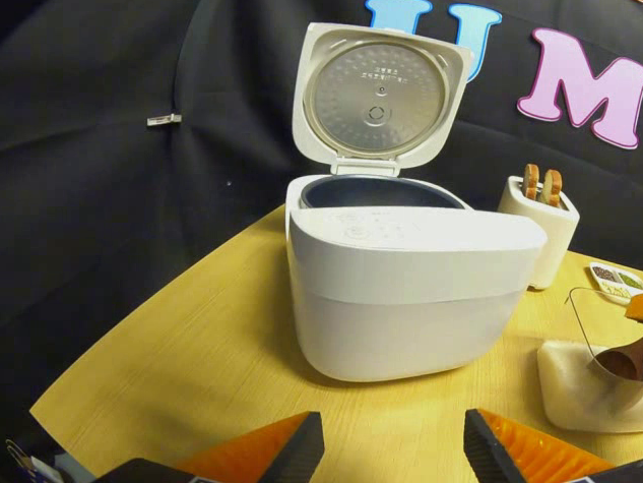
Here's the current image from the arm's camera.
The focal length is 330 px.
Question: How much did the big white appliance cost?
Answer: The photo can't tell me that.

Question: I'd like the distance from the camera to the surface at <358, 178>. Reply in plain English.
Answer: It's 44.7 centimeters away.

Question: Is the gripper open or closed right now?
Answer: Open.

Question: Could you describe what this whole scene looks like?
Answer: A white appliance that looks like a rice cooker stands on a light wood-coloured table with its lid raised. To the right are a white toaster with bread in it, a small dish and a cream-coloured object with a brown, tube-like part. Dark fabric hangs behind, with large colourful letters on it, and two orange and black gripper fingers show at the bottom.

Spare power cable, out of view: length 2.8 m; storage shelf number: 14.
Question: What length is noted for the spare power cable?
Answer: 2.8 m

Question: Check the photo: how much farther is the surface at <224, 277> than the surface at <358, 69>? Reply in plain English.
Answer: The gap is 9.5 centimeters.

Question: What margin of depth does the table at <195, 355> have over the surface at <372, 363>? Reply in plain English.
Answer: Roughly 6.8 centimeters farther from the camera.

